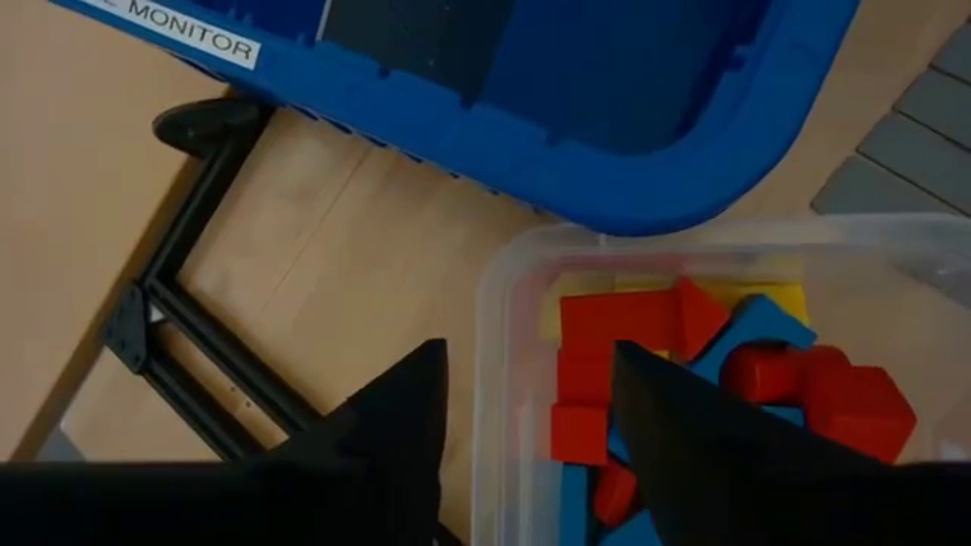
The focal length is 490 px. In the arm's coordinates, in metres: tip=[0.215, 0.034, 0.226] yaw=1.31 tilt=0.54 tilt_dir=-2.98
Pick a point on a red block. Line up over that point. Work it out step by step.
Red block: at (581, 429)
Going straight down, the gripper lands at: (578, 355)
Gap right in the image ≈ 0.001 m
Gap up in the image ≈ -0.037 m
Image right, in the arm's axes = (cos(yaw), sin(yaw)) = (cos(1.31), sin(1.31)) = (0.258, 0.966)
Image up, in the arm's axes = (-sin(yaw), cos(yaw)) = (-0.966, 0.258)
Move = gap right × image right + gap up × image up = 0.001 × (0.258, 0.966) + (-0.037) × (-0.966, 0.258) = (0.036, -0.009) m
Target = tip + move = (0.215, 0.034) + (0.036, -0.009) = (0.251, 0.025) m
Length of the move = √(0.036² + (-0.009)²) = 0.037 m
Lined up before moving (within 0.02 m)? 0.037 ≥ 0.02, so no
